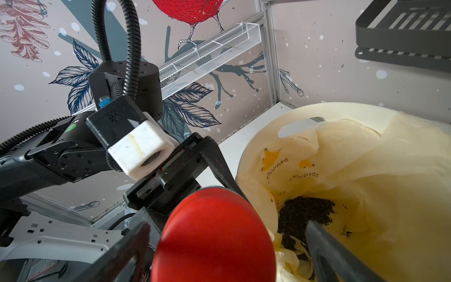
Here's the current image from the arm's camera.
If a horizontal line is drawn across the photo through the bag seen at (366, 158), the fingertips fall below it.
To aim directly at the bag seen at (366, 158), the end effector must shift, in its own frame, down.
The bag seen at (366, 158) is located 0.299 meters from the end effector's fingertips.
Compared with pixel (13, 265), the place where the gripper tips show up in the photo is higher.
